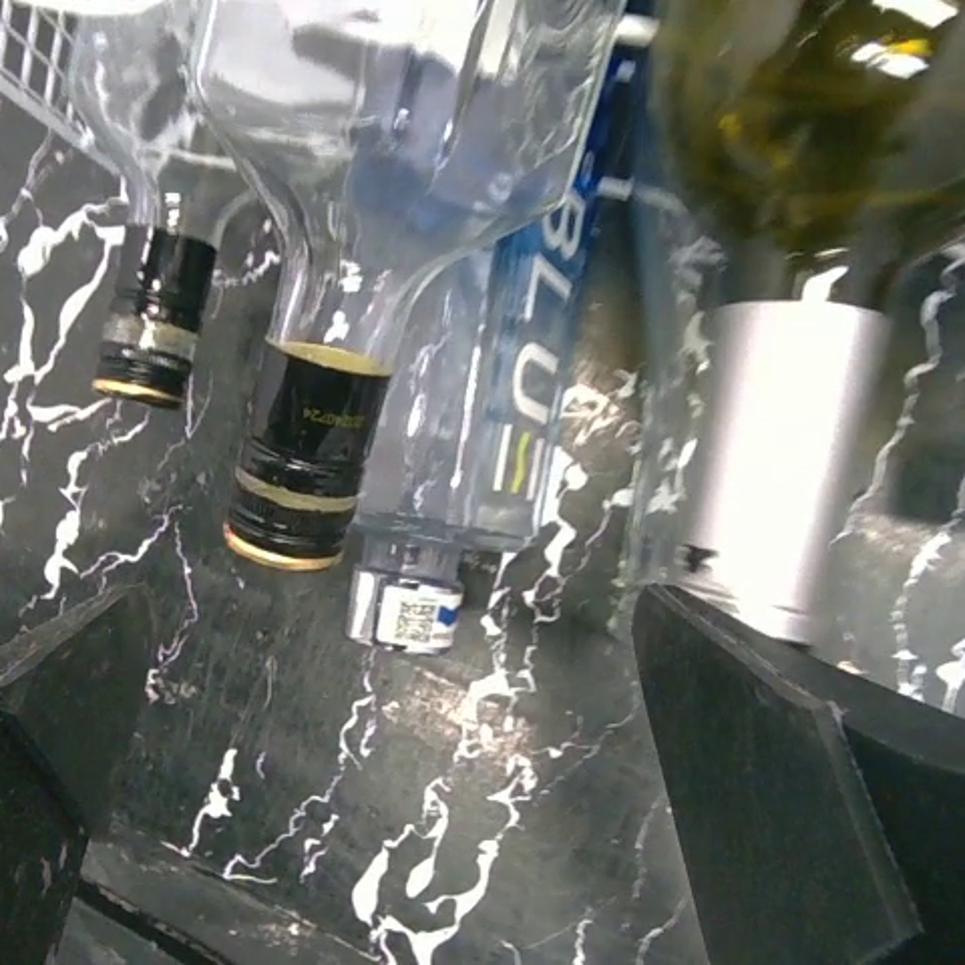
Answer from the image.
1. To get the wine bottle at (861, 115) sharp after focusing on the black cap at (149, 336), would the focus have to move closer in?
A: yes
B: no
A
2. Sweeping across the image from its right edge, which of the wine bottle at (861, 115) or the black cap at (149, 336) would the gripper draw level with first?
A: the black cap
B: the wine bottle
B
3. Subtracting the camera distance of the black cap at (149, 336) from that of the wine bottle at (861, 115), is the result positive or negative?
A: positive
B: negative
B
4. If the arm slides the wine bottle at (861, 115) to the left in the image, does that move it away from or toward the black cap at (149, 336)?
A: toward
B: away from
A
